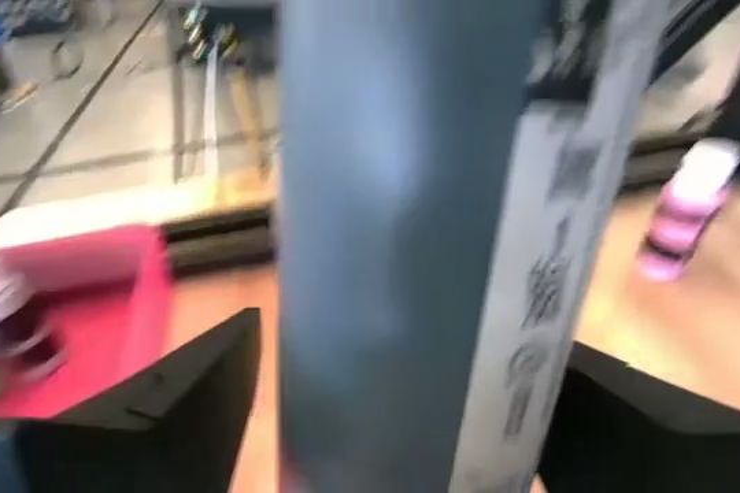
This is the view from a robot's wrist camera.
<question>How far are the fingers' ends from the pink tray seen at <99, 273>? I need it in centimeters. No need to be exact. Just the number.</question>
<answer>34</answer>
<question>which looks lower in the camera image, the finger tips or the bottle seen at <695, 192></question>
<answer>the finger tips</answer>
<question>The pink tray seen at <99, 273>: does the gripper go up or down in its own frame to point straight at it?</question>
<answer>down</answer>
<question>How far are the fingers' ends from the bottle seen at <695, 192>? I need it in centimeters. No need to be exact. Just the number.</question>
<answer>31</answer>
